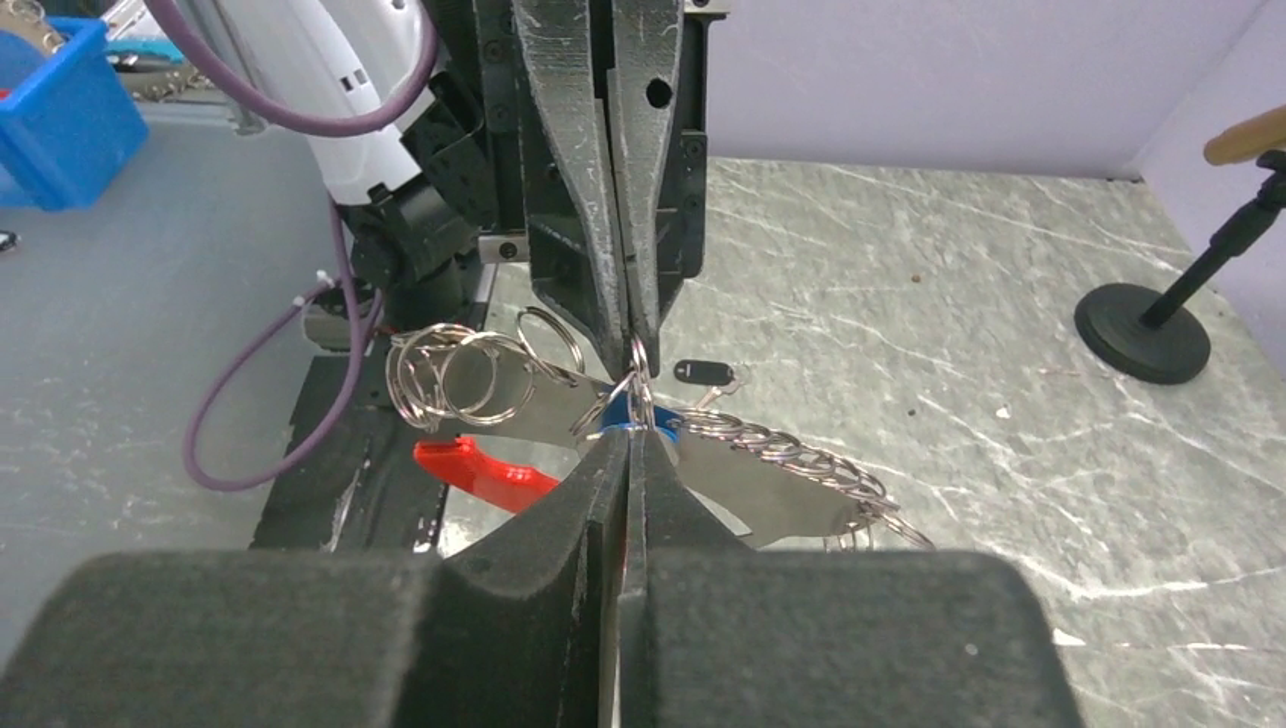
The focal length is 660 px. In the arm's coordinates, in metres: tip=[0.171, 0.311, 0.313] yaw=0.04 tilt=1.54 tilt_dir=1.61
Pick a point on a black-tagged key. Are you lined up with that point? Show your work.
Black-tagged key: at (698, 372)
Spot straight below the gripper: (613, 712)
Offset right in the image ≈ 0.058 m
Offset up in the image ≈ 0.254 m
Image right, in the arm's axes = (cos(yaw), sin(yaw)) = (cos(0.04), sin(0.04)) = (0.999, 0.040)
Image up, in the arm's axes = (-sin(yaw), cos(yaw)) = (-0.040, 0.999)
Move = offset right × image right + offset up × image up = 0.058 × (0.999, 0.040) + 0.254 × (-0.040, 0.999) = (0.048, 0.256) m
Goal = tip + move = (0.171, 0.311) + (0.048, 0.256) = (0.219, 0.567) m
Distance to move = √(0.048² + 0.256²) = 0.260 m
Lined up (within 0.02 m)? 0.260 ≥ 0.02, so no
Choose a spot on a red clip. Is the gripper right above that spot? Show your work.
Red clip: at (507, 481)
Spot straight below the gripper: (613, 712)
Offset right in the image ≈ -0.034 m
Offset up in the image ≈ 0.013 m
Image right, in the arm's axes = (cos(yaw), sin(yaw)) = (cos(0.04), sin(0.04)) = (0.999, 0.040)
Image up, in the arm's axes = (-sin(yaw), cos(yaw)) = (-0.040, 0.999)
Move = offset right × image right + offset up × image up = -0.034 × (0.999, 0.040) + 0.013 × (-0.040, 0.999) = (-0.034, 0.012) m
Goal = tip + move = (0.171, 0.311) + (-0.034, 0.012) = (0.137, 0.323) m
Distance to move = √((-0.034)² + 0.012²) = 0.036 m
Lined up (within 0.02 m)? 0.036 ≥ 0.02, so no
